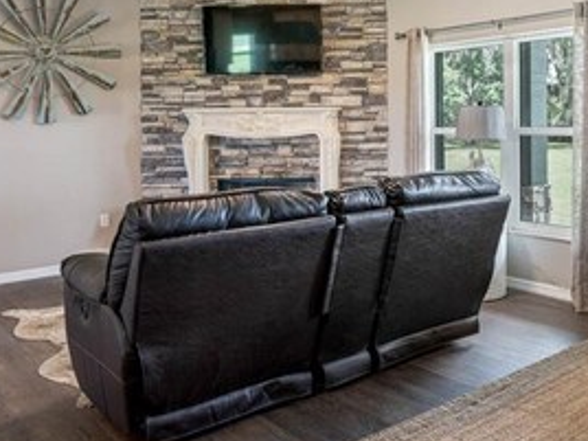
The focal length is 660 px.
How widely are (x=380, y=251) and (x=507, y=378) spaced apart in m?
0.93

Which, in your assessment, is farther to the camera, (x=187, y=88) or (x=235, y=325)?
(x=187, y=88)

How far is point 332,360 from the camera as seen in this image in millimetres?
3358

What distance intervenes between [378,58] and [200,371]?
388 cm

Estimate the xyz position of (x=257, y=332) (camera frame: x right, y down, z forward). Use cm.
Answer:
(-13, 46, 299)

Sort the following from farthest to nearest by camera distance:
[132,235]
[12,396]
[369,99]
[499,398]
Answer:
[369,99]
[12,396]
[499,398]
[132,235]

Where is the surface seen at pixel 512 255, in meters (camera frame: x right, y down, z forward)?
(1.73, 0.28, 5.04)

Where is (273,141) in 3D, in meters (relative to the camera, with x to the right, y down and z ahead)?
(-0.16, -0.77, 6.39)

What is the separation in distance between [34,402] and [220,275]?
1366 millimetres

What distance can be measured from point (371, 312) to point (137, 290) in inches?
47.3

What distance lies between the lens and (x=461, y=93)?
5407mm

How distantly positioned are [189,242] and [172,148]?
159 inches

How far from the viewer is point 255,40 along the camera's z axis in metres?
6.18

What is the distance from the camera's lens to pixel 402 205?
10.4ft

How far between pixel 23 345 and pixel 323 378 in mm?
2055

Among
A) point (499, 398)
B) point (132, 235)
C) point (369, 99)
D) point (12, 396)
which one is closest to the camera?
point (132, 235)

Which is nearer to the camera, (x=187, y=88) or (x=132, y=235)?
(x=132, y=235)

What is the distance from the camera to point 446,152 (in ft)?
18.4

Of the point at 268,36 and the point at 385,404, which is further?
the point at 268,36

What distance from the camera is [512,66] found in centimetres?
486

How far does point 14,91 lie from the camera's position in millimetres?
6052

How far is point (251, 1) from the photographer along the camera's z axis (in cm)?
619

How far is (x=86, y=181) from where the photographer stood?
646 cm
